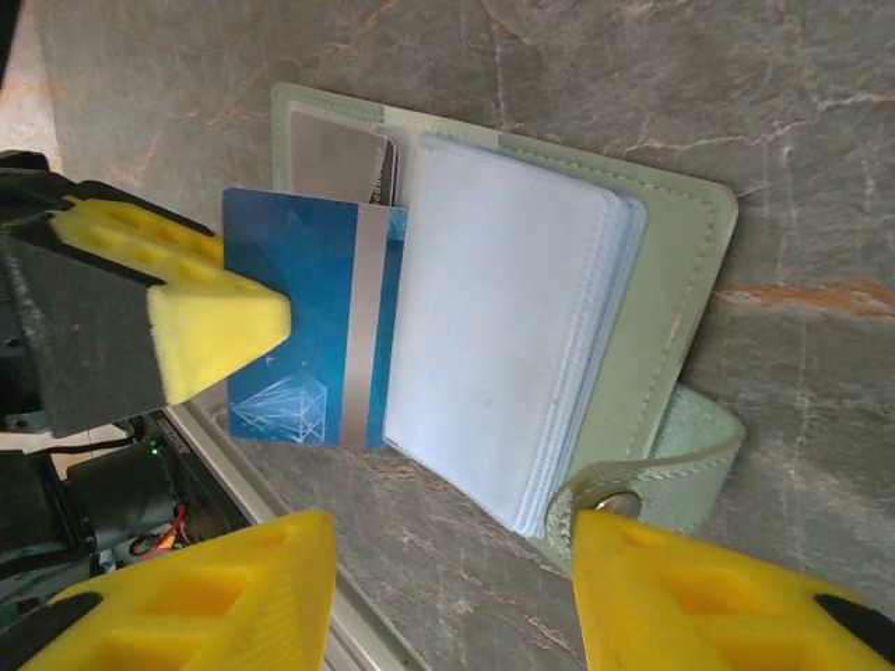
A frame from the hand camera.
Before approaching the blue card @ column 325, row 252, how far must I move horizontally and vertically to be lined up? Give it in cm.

3.7 centimetres left and 2.4 centimetres up to line up with the blue card.

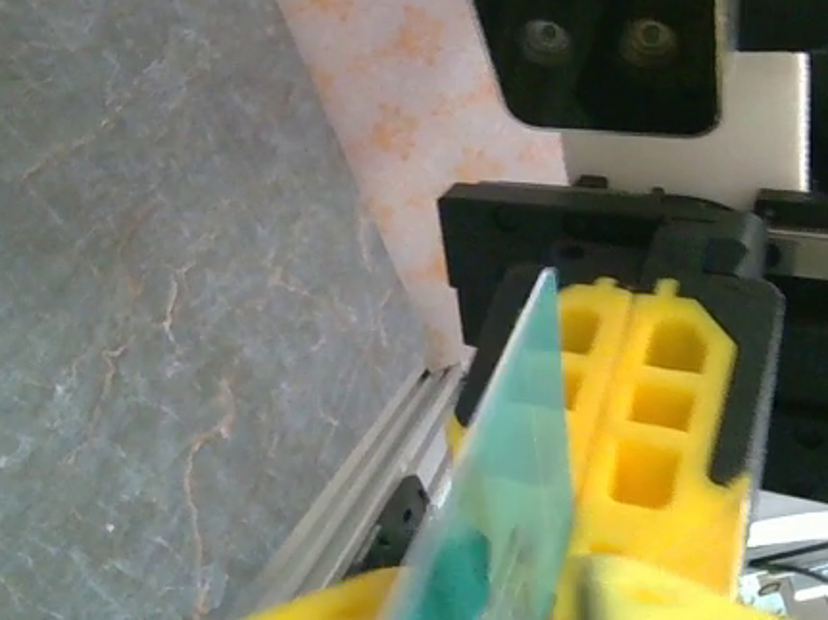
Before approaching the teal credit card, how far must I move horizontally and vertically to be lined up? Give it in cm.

0.2 centimetres left and 1.0 centimetres up to line up with the teal credit card.

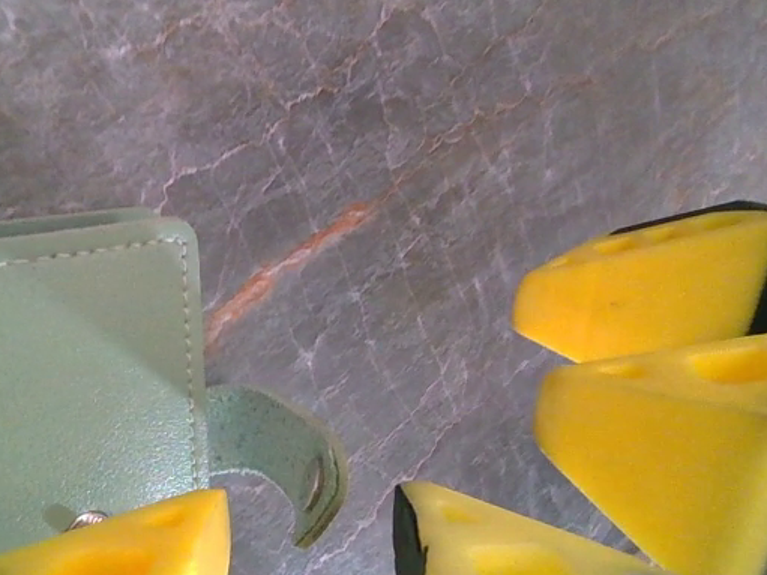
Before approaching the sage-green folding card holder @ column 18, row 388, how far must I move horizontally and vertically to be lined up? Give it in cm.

4.6 centimetres left and 1.9 centimetres up to line up with the sage-green folding card holder.

